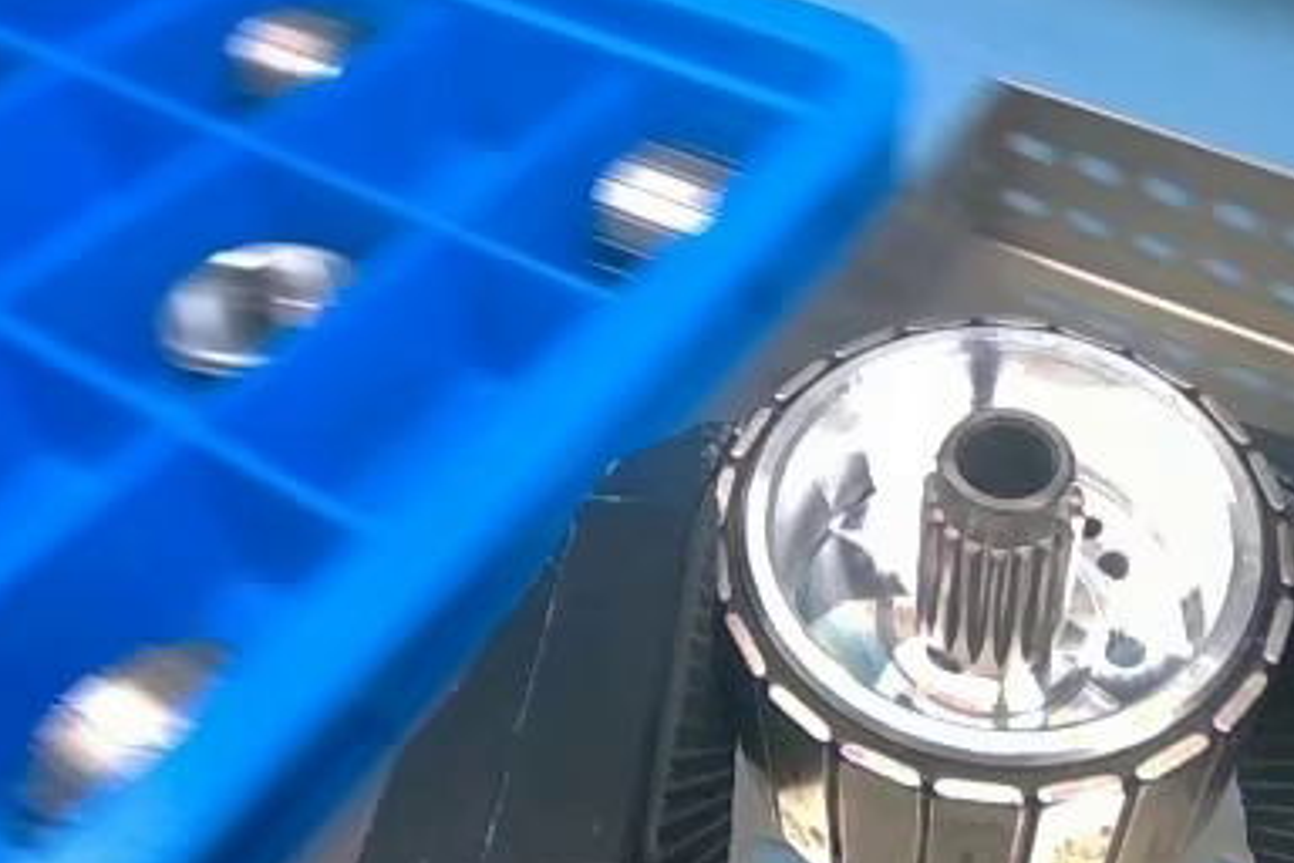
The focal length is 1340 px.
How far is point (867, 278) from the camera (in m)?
0.271
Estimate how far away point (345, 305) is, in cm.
24.1
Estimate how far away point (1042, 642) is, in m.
0.078
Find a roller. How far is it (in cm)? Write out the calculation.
Location: (999, 618)
Edges: (724, 640), (1290, 615)
Apparent size = sqrt((1290 - 724)^2 + (640 - 615)^2) = 567 px
Physical size ≈ 3.3 cm
Distance = focal length * physical size / apparent size = 1340 * 3.3 / 567 = 7.8 cm
